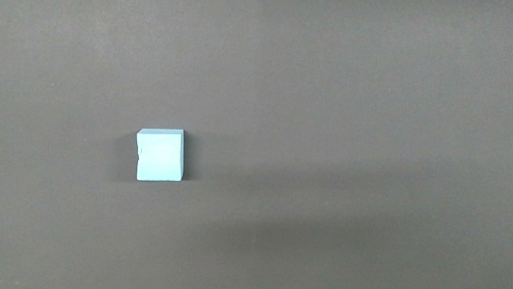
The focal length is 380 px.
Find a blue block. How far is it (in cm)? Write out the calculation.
Position in the image: (159, 146)
Edge pixels: (138, 154), (183, 154)
Size in the image = 183 - 138 = 45 px
True size ≈ 5.7 cm
Depth = focal length · true size / size in the image = 380 · 5.7 / 45 = 48.1 cm
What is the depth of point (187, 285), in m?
0.605
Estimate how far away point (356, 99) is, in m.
0.533
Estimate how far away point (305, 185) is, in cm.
56.5
